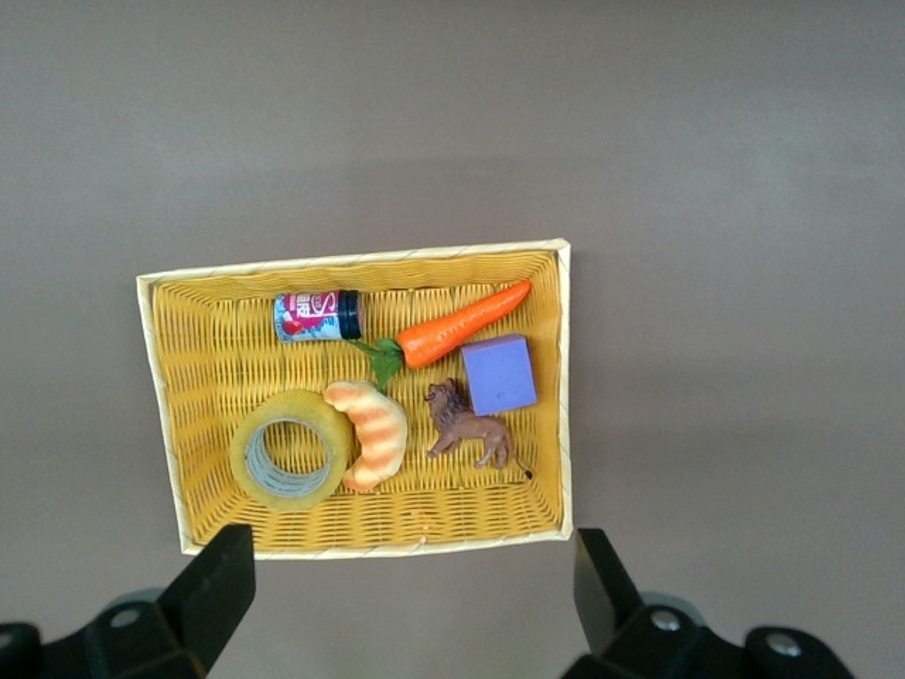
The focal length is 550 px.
For the arm to point straight at the small bottle @ (x=328, y=314), its up/down shift in the gripper's own frame is 4.4 centimetres up.
Only counting the approach direction, the small bottle @ (x=328, y=314) is forward of the fingertip plane by 35.1 centimetres.
The distance separating the croissant @ (x=378, y=418) from the fingertips is 37.8 centimetres.
To bring the jaws onto the carrot @ (x=429, y=340) vertically in the wrist view, the gripper should travel 1.9 centimetres up.
The gap between the jaw tips and the tape @ (x=284, y=491) is about 42.0 centimetres.
For the fingers to line up with the small bottle @ (x=328, y=314), the hand should shift 10.3 centimetres to the left.
